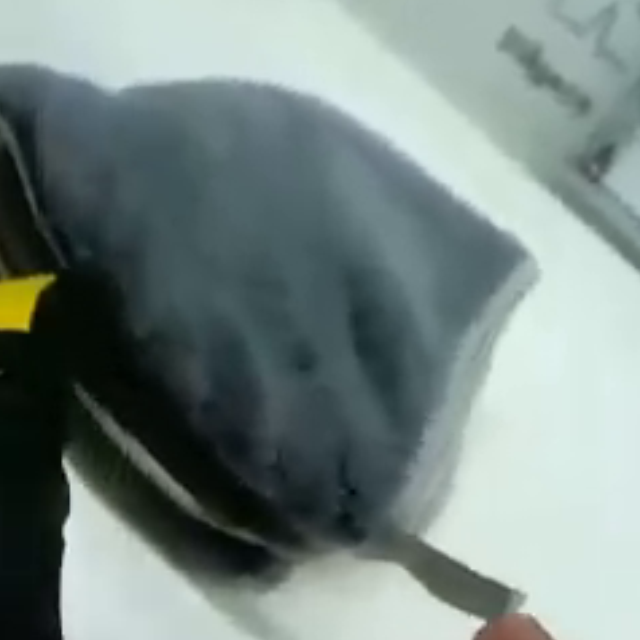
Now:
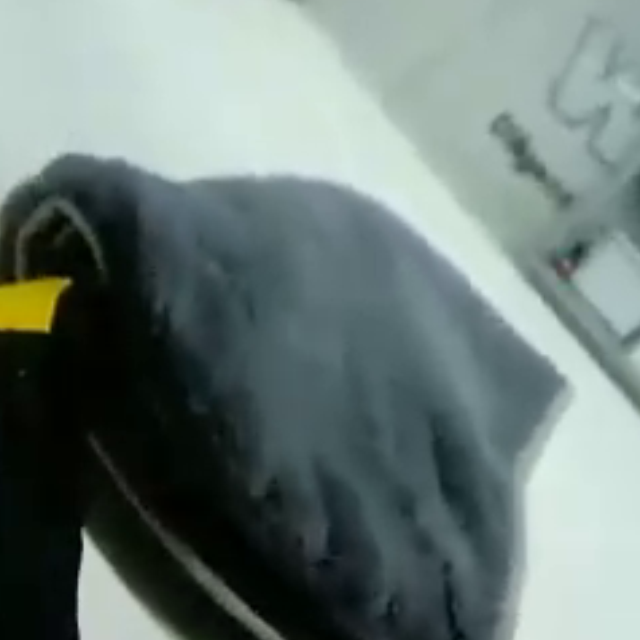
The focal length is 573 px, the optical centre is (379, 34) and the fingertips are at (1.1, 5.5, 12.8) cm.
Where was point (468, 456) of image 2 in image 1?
[389, 318]
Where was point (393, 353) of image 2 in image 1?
[313, 225]
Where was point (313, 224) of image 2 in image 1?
[240, 117]
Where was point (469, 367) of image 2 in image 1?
[410, 241]
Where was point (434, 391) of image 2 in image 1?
[357, 258]
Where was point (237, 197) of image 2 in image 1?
[165, 98]
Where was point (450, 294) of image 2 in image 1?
[393, 176]
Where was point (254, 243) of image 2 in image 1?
[171, 135]
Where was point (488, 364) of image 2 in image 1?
[435, 239]
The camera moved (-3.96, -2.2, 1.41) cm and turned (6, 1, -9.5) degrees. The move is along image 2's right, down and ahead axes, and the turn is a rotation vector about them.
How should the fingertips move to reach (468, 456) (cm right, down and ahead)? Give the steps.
In image 1: (389, 318)
Lens distortion: too large to triangulate
Estimated depth: about 13.1 cm
Right of the camera: about 2.6 cm
Down from the camera: about 12.3 cm
From the fingertips = (right, down, depth) - fingertips = (2.6, 12.3, 13.1) - (1.1, 5.5, 12.8) = (1.5, 6.8, 0.3) cm
If I closed now, would that point be between the fingertips? no
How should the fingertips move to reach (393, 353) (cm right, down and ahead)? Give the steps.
In image 1: (313, 225)
Lens distortion: large, but it has little effect on this depth
Corrected for the turn = (313, 225) rotated by (-6, -1, 9.5) degrees = (263, 279)
Disparity in x = 263 - 393 = -130 px
Pixels from centre = 263 - 379 = -116 px
Depth = (focal length * move right - pixels from centre * move ahead) / disparity = (573 * (-3.96) - (-116) * 1.41) / (-130) = (-2269.08 - (-163.56)) / (-130) = -2105.52 / (-130) = 16.2 cm
Right of the camera: about 0.4 cm
Down from the camera: about 10.2 cm
From the fingertips = (right, down, depth) - fingertips = (0.4, 10.2, 16.2) - (1.1, 5.5, 12.8) = (-0.7, 4.7, 3.4) cm
If I closed now, would that point be between the fingertips? no
